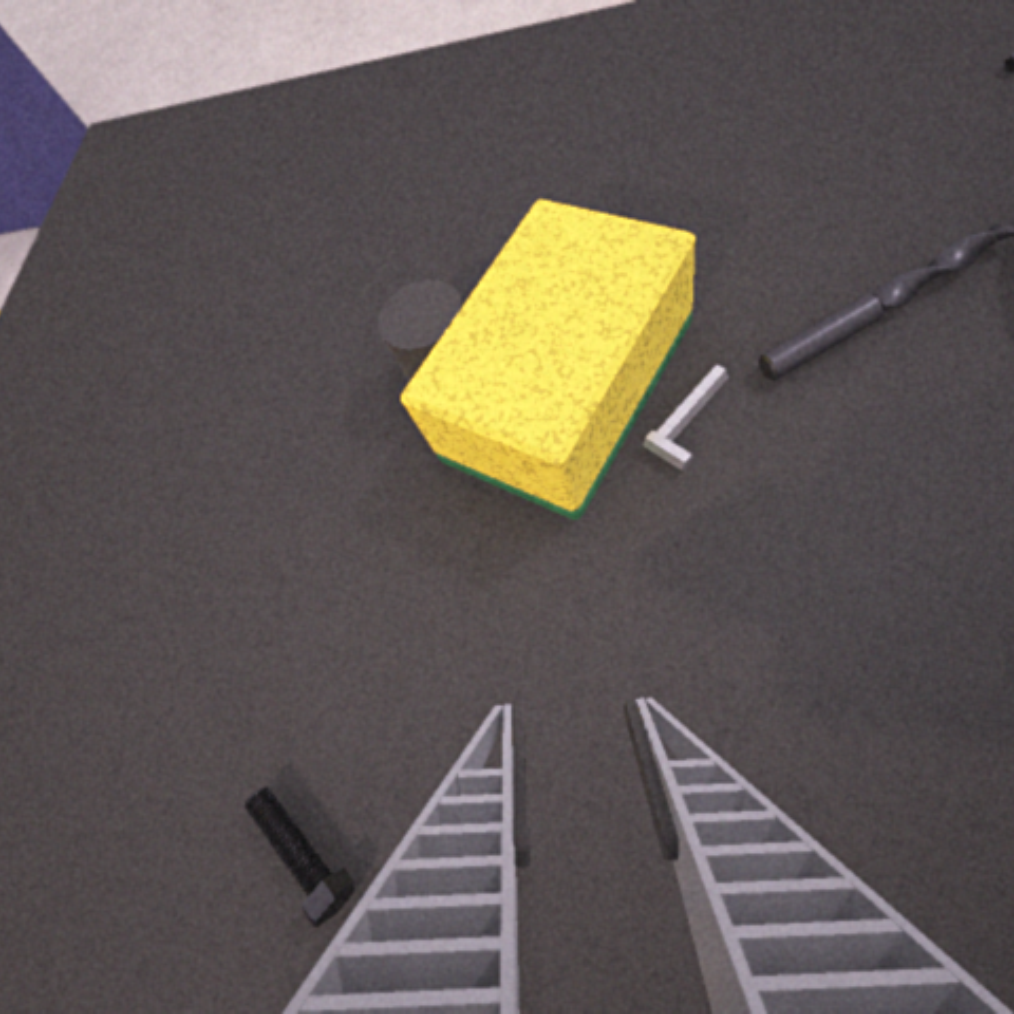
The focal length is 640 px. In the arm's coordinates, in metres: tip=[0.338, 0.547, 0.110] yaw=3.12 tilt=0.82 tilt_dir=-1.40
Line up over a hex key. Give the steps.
Hex key: at (683, 417)
Going straight down, the gripper lands at: (597, 735)
Offset right in the picture ≈ 0.037 m
Offset up in the picture ≈ 0.093 m
Picture right, in the arm's axes = (cos(yaw), sin(yaw)) = (cos(3.12), sin(3.12)) = (-1.000, 0.022)
Picture up, in the arm's axes = (-sin(yaw), cos(yaw)) = (-0.022, -1.000)
Move = offset right × picture right + offset up × picture up = 0.037 × (-1.000, 0.022) + 0.093 × (-0.022, -1.000) = (-0.039, -0.092) m
New position = tip + move = (0.338, 0.547) + (-0.039, -0.092) = (0.299, 0.455) m
Length of the move = √((-0.039)² + (-0.092)²) = 0.100 m
Lined up to begin with (within 0.02 m)? 0.100 ≥ 0.02, so no
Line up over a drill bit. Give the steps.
Drill bit: at (875, 305)
Going straight down, the gripper lands at: (597, 735)
Offset right in the picture ≈ 0.099 m
Offset up in the picture ≈ 0.120 m
Picture right, in the arm's axes = (cos(yaw), sin(yaw)) = (cos(3.12), sin(3.12)) = (-1.000, 0.022)
Picture up, in the arm's axes = (-sin(yaw), cos(yaw)) = (-0.022, -1.000)
Move = offset right × picture right + offset up × picture up = 0.099 × (-1.000, 0.022) + 0.120 × (-0.022, -1.000) = (-0.102, -0.118) m
New position = tip + move = (0.338, 0.547) + (-0.102, -0.118) = (0.236, 0.429) m
Length of the move = √((-0.102)² + (-0.118)²) = 0.156 m
Lined up to begin with (within 0.02 m)? 0.156 ≥ 0.02, so no
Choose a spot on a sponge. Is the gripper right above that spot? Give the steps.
Sponge: at (556, 353)
Going straight down, the gripper lands at: (597, 735)
Offset right in the picture ≈ 0.002 m
Offset up in the picture ≈ 0.099 m
Picture right, in the arm's axes = (cos(yaw), sin(yaw)) = (cos(3.12), sin(3.12)) = (-1.000, 0.022)
Picture up, in the arm's axes = (-sin(yaw), cos(yaw)) = (-0.022, -1.000)
Move = offset right × picture right + offset up × picture up = 0.002 × (-1.000, 0.022) + 0.099 × (-0.022, -1.000) = (-0.004, -0.099) m
New position = tip + move = (0.338, 0.547) + (-0.004, -0.099) = (0.334, 0.448) m
Length of the move = √((-0.004)² + (-0.099)²) = 0.099 m
Lined up (within 0.02 m)? 0.099 ≥ 0.02, so no
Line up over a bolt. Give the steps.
Bolt: at (301, 858)
Going straight down, the gripper lands at: (597, 735)
Offset right in the picture ≈ -0.079 m
Offset up in the picture ≈ -0.027 m
Picture right, in the arm's axes = (cos(yaw), sin(yaw)) = (cos(3.12), sin(3.12)) = (-1.000, 0.022)
Picture up, in the arm's axes = (-sin(yaw), cos(yaw)) = (-0.022, -1.000)
Move = offset right × picture right + offset up × picture up = -0.079 × (-1.000, 0.022) + (-0.027) × (-0.022, -1.000) = (0.080, 0.025) m
New position = tip + move = (0.338, 0.547) + (0.080, 0.025) = (0.418, 0.572) m
Length of the move = √(0.080² + 0.025²) = 0.084 m
Lined up to begin with (within 0.02 m)? 0.084 ≥ 0.02, so no
